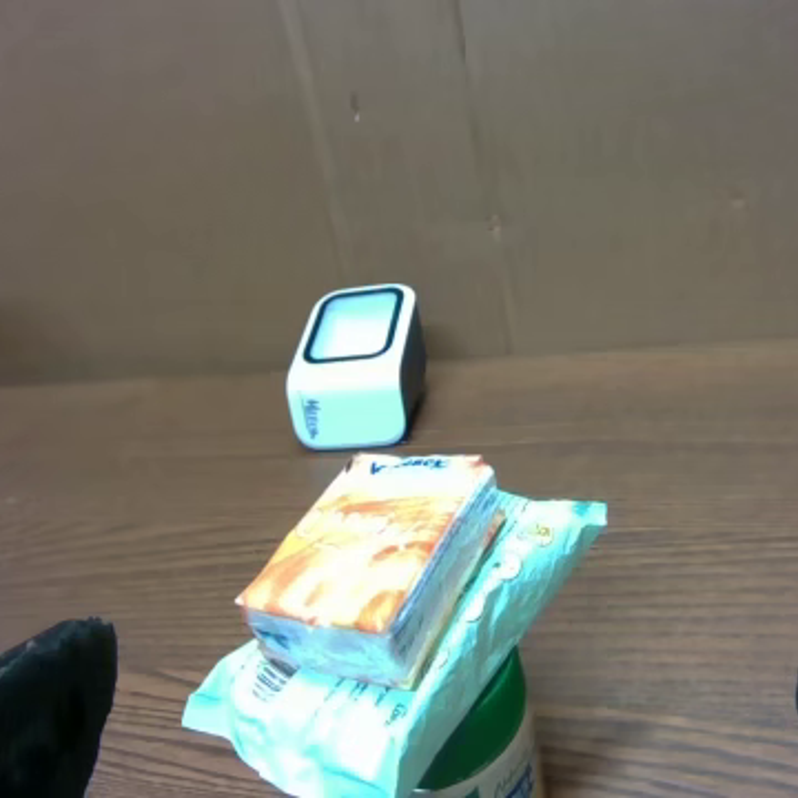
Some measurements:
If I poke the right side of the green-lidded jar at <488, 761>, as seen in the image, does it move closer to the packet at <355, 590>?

yes

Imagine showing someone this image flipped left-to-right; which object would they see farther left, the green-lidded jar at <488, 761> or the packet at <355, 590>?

the green-lidded jar

